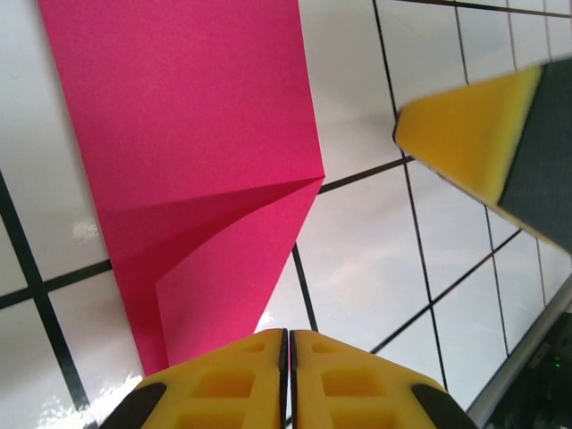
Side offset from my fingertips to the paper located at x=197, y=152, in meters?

Best guess: 0.037 m left.

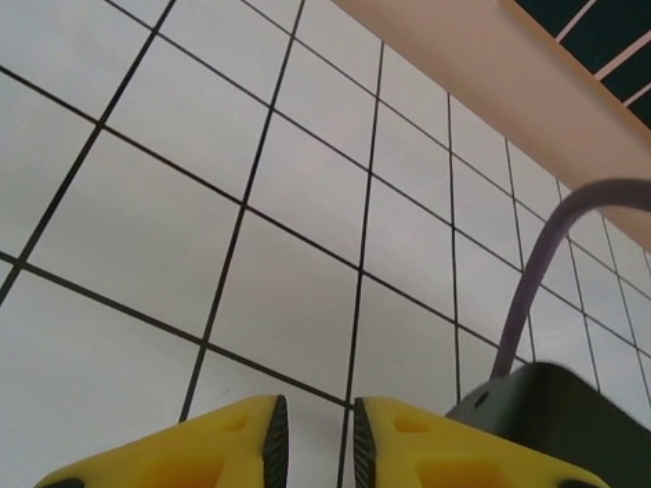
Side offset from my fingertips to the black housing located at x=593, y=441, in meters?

Best guess: 0.065 m right.

